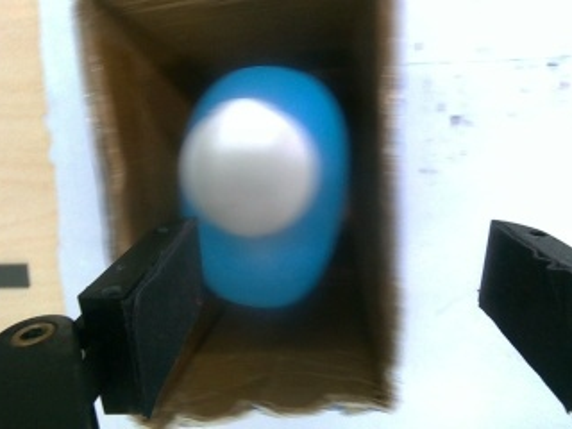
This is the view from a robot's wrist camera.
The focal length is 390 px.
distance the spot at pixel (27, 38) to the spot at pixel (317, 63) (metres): 0.239
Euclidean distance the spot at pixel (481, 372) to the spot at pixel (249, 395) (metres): 0.228
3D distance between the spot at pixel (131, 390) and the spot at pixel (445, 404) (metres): 0.302
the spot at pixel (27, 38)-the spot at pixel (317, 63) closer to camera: spot at pixel (317, 63)
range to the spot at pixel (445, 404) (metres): 0.300
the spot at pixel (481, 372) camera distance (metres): 0.294
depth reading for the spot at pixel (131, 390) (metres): 0.070
